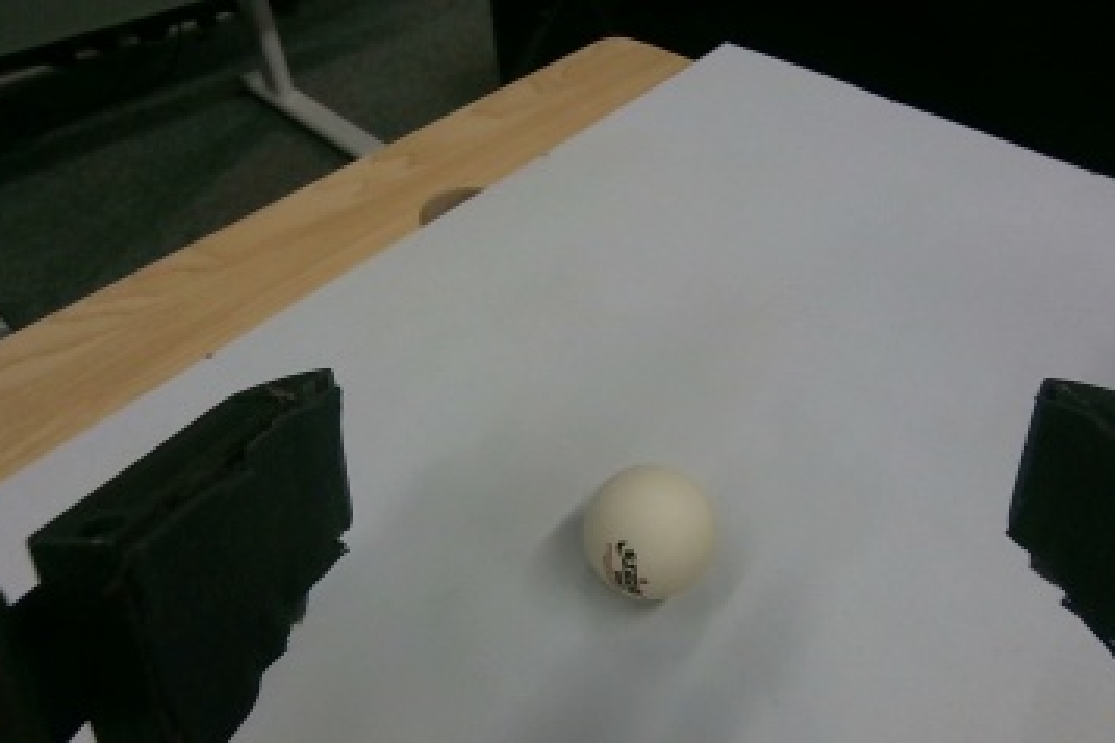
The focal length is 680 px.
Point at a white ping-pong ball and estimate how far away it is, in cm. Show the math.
Location: (651, 522)
Edge pixels: (649, 466), (649, 597)
Size in the image = 597 − 466 = 131 px
True size ≈ 3.7 cm
Distance from the camera = focal length × true size ÷ size in the image = 680 × 3.7 ÷ 131 = 19.2 cm
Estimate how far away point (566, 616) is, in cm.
20.6
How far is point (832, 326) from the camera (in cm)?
30.1
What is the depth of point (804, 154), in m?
0.394
